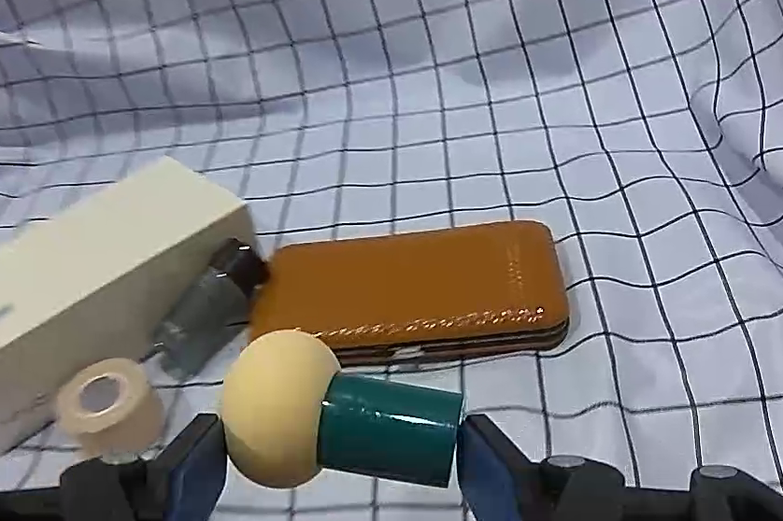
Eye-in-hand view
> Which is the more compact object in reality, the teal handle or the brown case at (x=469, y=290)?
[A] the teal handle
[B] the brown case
A
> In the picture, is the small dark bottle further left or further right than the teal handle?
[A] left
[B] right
A
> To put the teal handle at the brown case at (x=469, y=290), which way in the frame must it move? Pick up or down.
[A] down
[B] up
B
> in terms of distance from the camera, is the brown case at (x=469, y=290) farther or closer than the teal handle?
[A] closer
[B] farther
B
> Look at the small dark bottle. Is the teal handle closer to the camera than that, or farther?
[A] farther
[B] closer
B
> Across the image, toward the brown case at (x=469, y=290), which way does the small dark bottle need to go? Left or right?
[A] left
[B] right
B
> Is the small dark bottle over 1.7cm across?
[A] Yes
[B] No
A
